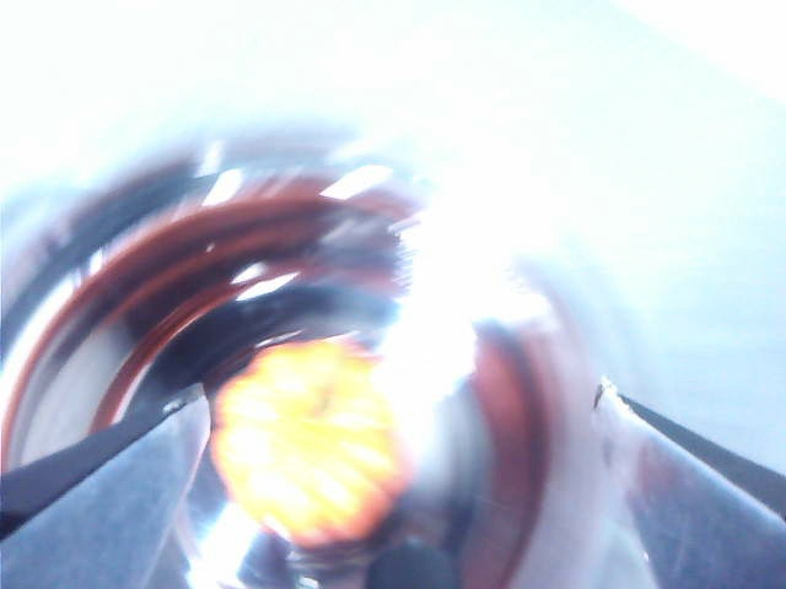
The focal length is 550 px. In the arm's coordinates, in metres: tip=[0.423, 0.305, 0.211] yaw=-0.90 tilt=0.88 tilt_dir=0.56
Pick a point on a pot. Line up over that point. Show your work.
Pot: at (149, 308)
Where the gripper would land: (368, 472)
Error right in the picture ≈ -0.101 m
Error up in the picture ≈ 0.075 m
Picture right, in the arm's axes = (cos(yaw), sin(yaw)) = (cos(-0.90), sin(-0.90)) = (0.622, -0.783)
Picture up, in the arm's axes = (-sin(yaw), cos(yaw)) = (0.783, 0.622)
Move = error right × picture right + error up × picture up = -0.101 × (0.622, -0.783) + 0.075 × (0.783, 0.622) = (-0.004, 0.126) m
Target = tip + move = (0.423, 0.305) + (-0.004, 0.126) = (0.419, 0.431) m
Length of the move = √((-0.004)² + 0.126²) = 0.126 m
Lined up already (within 0.02 m)? 0.126 ≥ 0.02, so no
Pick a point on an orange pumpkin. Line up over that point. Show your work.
Orange pumpkin: at (308, 443)
Where the gripper would land: (368, 472)
Error right in the picture ≈ -0.023 m
Error up in the picture ≈ 0.009 m
Picture right, in the arm's axes = (cos(yaw), sin(yaw)) = (cos(-0.90), sin(-0.90)) = (0.622, -0.783)
Picture up, in the arm's axes = (-sin(yaw), cos(yaw)) = (0.783, 0.622)
Move = error right × picture right + error up × picture up = -0.023 × (0.622, -0.783) + 0.009 × (0.783, 0.622) = (-0.007, 0.024) m
Target = tip + move = (0.423, 0.305) + (-0.007, 0.024) = (0.416, 0.329) m
Length of the move = √((-0.007)² + 0.024²) = 0.025 m
Lined up already (within 0.02 m)? 0.025 ≥ 0.02, so no
